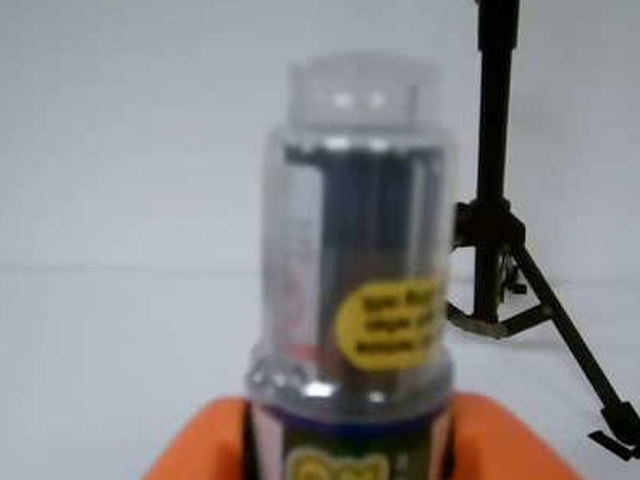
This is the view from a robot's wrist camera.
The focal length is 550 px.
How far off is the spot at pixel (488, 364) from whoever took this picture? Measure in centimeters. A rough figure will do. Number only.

34

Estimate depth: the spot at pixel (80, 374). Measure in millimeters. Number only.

371

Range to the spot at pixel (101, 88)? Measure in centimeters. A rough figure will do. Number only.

45

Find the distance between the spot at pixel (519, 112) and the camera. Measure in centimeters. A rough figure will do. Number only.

38

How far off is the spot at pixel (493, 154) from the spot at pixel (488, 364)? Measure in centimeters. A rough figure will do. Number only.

13

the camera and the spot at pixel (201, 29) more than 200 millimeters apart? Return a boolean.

true

